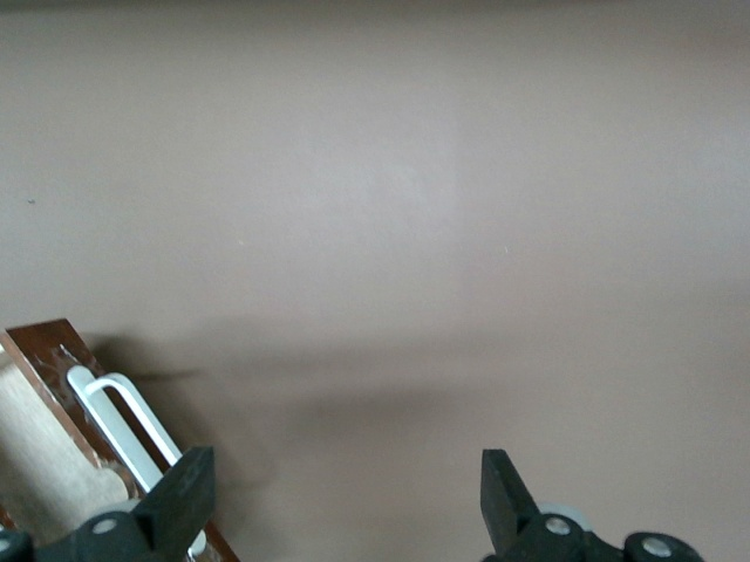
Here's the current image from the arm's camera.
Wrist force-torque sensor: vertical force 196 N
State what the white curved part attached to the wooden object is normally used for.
Gripping to pull or open something

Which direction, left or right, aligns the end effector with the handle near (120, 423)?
left

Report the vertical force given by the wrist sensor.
196 N

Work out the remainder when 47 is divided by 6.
The remainder is 5, because 6 times 7 is 42 and 47 minus 42 is 5.

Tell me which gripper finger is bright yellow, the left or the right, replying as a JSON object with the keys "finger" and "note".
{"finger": null, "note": "Neither finger is bright yellow; both are black."}

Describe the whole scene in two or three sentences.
A plain, greyish-beige surface fills most of the view, with soft shadows across it. At the lower left is part of a dark brown wooden object with a pale inside and a white handle. Two black gripper fingers with round metal fasteners reach in from the bottom edge.

